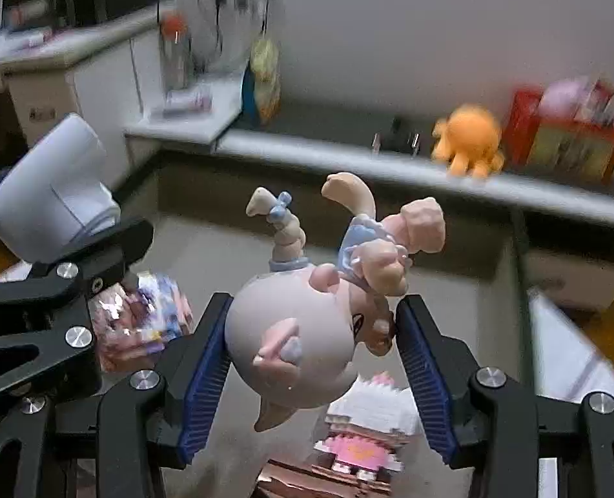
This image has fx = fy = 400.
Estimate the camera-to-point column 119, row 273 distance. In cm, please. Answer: 12.4 cm
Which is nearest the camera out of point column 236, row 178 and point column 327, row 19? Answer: point column 236, row 178
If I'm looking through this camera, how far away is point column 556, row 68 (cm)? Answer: 90.8 cm
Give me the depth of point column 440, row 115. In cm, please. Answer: 112.6 cm
